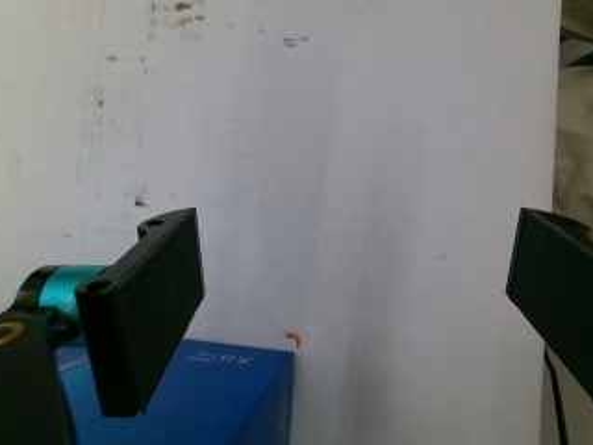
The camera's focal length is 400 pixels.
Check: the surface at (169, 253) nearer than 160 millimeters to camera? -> yes
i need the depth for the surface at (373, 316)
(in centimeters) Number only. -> 24.2
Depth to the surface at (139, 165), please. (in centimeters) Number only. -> 27.7
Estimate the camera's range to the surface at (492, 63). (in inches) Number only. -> 9.2
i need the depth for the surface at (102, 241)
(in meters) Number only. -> 0.280
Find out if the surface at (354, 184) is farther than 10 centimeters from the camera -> yes
